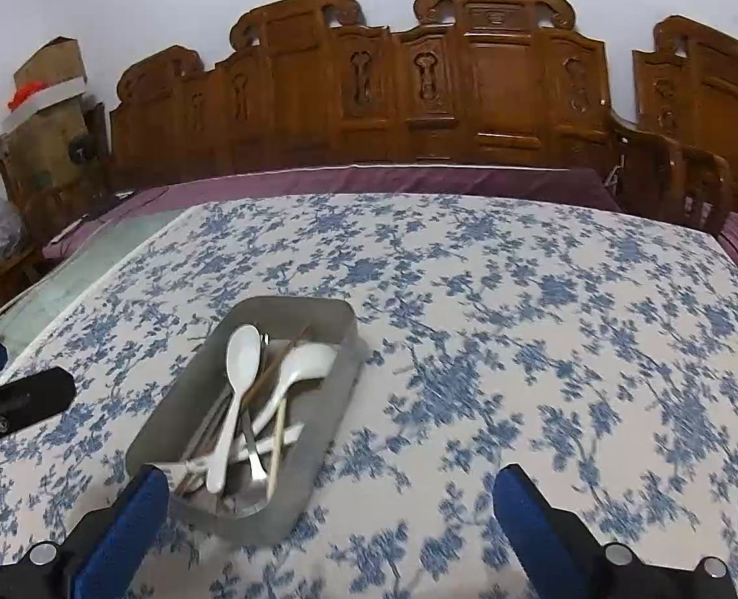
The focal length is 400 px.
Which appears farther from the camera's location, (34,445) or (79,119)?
(79,119)

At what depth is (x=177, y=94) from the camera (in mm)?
1430

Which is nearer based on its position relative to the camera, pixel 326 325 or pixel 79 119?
pixel 326 325

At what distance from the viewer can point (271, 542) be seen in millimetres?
216

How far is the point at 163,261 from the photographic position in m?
0.61

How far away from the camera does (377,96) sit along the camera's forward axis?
1.23 metres

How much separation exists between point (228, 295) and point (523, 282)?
0.36m

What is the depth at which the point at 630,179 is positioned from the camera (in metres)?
0.83

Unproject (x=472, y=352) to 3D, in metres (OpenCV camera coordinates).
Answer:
(0.095, 0.046, 0.355)

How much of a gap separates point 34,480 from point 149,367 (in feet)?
0.60

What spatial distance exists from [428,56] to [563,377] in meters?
1.19

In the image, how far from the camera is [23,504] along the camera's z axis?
0.773ft

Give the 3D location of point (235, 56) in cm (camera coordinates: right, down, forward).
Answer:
(-48.3, -97.9, 130.3)

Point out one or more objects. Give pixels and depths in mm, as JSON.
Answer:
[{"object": "white spoons", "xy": [239, 375], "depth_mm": 317}]

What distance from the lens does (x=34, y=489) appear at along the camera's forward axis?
251mm

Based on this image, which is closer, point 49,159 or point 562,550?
point 562,550

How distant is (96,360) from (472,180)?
0.99 metres

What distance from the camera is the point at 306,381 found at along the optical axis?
1.109 feet
